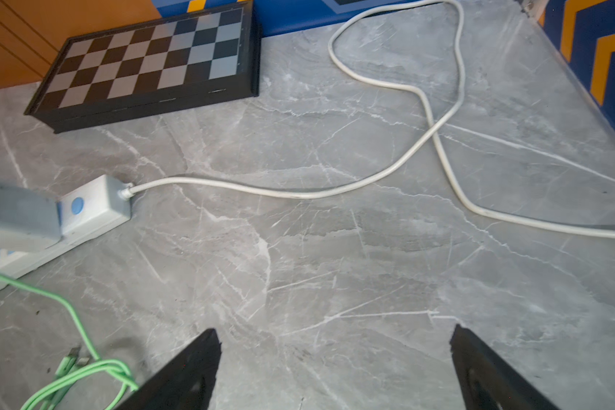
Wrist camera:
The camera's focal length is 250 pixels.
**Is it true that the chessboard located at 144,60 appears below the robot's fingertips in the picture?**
No.

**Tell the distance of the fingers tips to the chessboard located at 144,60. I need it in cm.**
The gap is 44.6 cm.

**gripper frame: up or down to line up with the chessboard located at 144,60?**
Shift up.

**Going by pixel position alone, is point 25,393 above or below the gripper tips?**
Point 25,393 appears below the gripper tips in the image.

